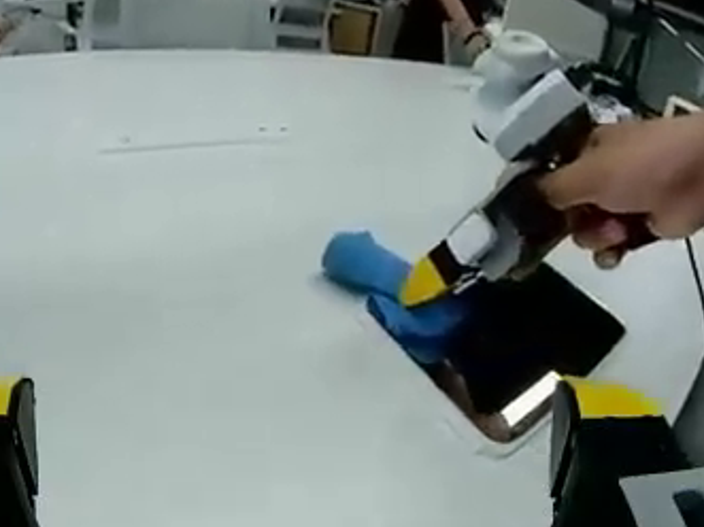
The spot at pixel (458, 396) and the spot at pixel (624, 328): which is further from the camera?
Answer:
the spot at pixel (624, 328)
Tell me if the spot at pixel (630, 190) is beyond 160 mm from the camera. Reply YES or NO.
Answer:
YES
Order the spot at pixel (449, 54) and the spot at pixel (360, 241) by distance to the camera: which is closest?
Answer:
the spot at pixel (360, 241)
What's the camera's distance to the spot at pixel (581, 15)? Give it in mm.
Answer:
1259 mm
